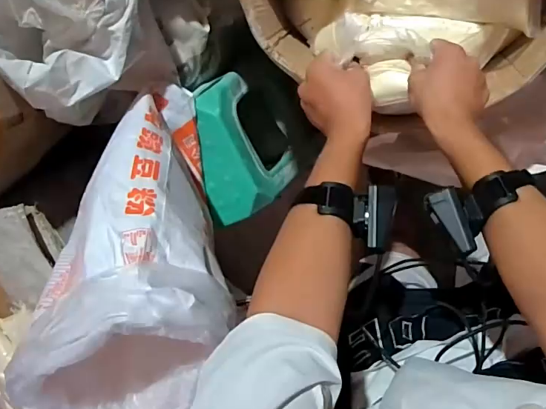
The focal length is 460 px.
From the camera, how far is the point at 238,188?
0.963 m

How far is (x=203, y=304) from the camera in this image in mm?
568

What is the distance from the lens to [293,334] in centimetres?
37.0

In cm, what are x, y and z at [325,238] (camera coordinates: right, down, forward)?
(4.9, 3.1, 42.7)

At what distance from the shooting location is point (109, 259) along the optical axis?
0.594 meters

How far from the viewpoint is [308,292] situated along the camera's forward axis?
392mm

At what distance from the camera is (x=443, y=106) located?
1.449 feet

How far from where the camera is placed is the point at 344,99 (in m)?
0.487

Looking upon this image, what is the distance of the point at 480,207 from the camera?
406 mm

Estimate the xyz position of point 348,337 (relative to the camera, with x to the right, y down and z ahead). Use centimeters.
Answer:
(10.3, 19.6, 65.0)

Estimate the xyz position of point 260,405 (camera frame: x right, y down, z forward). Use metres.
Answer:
(-0.019, 0.145, 0.317)

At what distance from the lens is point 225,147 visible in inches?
36.62
